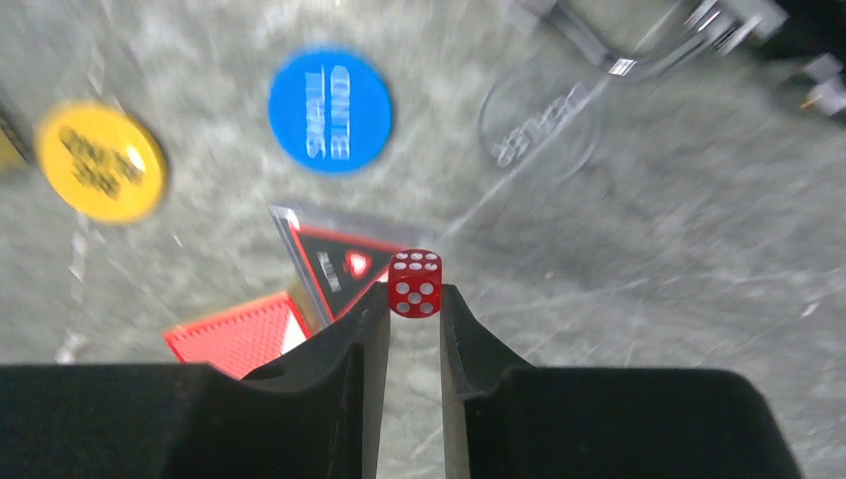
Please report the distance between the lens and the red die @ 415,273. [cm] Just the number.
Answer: 14.3
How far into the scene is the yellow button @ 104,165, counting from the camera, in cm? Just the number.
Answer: 18.3
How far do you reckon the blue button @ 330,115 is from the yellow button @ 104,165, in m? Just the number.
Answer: 0.101
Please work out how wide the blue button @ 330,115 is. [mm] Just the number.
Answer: 50
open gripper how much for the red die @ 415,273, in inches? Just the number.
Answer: 0.7
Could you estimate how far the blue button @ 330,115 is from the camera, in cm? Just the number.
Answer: 17.5
